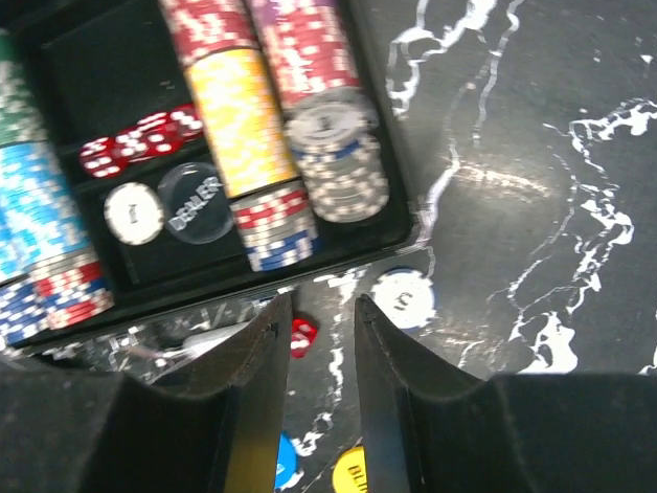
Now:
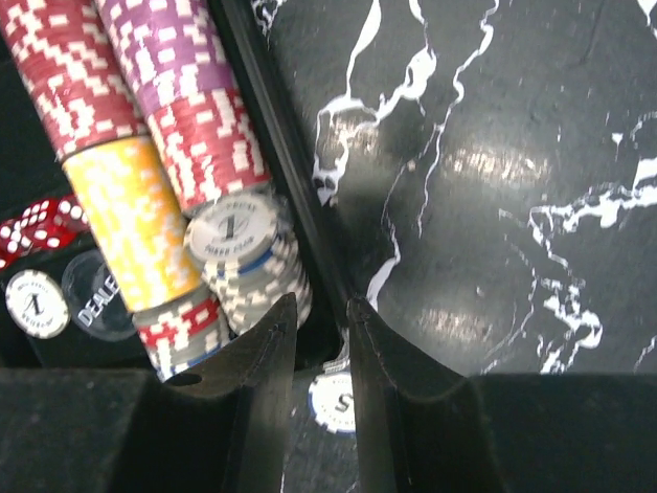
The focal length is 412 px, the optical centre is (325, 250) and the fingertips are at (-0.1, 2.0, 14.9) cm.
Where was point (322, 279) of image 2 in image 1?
[398, 172]
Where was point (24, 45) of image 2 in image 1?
out of view
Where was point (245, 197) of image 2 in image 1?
[336, 103]
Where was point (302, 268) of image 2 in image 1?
[381, 165]
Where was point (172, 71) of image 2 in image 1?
out of view
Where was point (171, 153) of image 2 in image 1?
[284, 55]
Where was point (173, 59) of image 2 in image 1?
out of view
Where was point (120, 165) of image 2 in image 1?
[239, 68]
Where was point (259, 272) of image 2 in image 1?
[349, 159]
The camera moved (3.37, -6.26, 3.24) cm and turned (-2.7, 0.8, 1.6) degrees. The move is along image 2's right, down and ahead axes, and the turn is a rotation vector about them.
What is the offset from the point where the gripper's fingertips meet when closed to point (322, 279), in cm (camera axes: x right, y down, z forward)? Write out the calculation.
Same point in image 1: (398, 172)
Lens distortion: small
Without the rotation = (398, 172) rotated by (2.7, -0.8, -1.6) degrees = (390, 150)
Parallax in y = 150 - 279 = -129 px
Pixels from centre = 150 - 250 = -100 px
Depth = (focal length * move down - pixels from centre * move ahead) / parallax = (412 * (-6.26) - (-100) * 3.24) / (-129) = (-2579.12 - (-324)) / (-129) = -2255.12 / (-129) = 17.5 cm
Right of the camera = (x - centre x) * depth / focal length = (322 - 325) * 17.5 / 412 = -0.1 cm
Down from the camera = (y - centre y) * depth / focal length = (279 - 250) * 17.5 / 412 = 1.2 cm
From the fingertips = (right, down, depth) - fingertips = (-0.1, 1.2, 17.5) - (-0.1, 2.0, 14.9) = (0.0, -0.8, 2.6) cm
Is that point where the fingertips would close? no
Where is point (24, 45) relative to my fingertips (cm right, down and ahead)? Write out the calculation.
Same point in image 1: out of view, so can't triangulate
Depth ≈ 15.2 cm
Right of the camera ≈ -11.3 cm
Down from the camera ≈ -7.7 cm
From the fingertips = (right, down, depth) - fingertips = (-11.3, -7.7, 15.2) - (-0.1, 2.0, 14.9) = (-11.2, -9.7, 0.3) cm
Is that point where the fingertips would close? no
